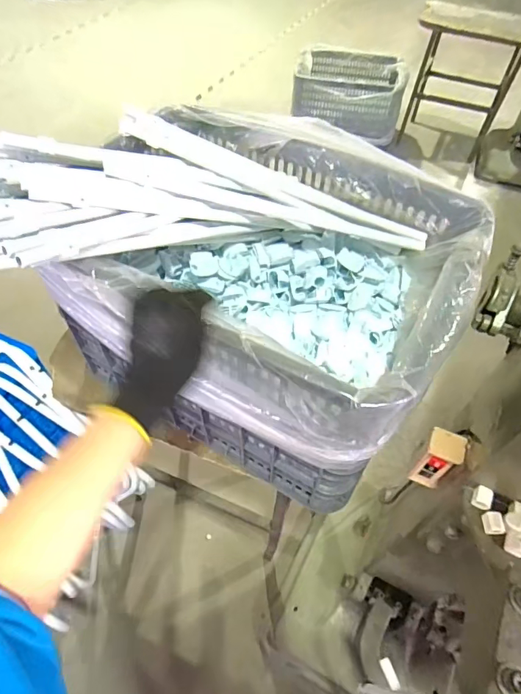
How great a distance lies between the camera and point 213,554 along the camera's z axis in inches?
54.40

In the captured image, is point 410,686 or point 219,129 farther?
point 410,686

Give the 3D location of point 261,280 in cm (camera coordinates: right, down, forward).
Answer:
(0.2, -11.6, 77.2)

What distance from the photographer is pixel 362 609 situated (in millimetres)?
1188

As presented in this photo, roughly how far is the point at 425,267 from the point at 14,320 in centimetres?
215.5

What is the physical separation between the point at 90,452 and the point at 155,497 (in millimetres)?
1203

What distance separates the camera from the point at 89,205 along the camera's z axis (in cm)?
60.2

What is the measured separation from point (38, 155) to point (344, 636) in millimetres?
1288

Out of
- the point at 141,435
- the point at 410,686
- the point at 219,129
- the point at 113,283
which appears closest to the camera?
the point at 141,435

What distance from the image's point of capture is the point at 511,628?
0.46 m

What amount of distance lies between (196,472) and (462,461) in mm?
1101

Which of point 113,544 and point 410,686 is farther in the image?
point 113,544

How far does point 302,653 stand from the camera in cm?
116.6

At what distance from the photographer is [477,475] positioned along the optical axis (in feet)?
1.95

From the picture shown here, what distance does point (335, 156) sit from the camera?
74.9cm

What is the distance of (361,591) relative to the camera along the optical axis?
1129mm

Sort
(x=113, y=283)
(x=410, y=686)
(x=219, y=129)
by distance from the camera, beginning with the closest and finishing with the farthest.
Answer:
1. (x=113, y=283)
2. (x=219, y=129)
3. (x=410, y=686)

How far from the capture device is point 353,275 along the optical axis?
745mm

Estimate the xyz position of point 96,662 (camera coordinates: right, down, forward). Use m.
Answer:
(-0.431, 0.827, 1.161)

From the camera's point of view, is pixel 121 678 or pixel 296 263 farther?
pixel 121 678

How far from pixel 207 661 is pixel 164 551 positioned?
0.32m

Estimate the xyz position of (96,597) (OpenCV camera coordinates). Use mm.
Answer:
(-475, 726, 1284)

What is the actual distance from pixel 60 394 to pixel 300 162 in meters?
0.66
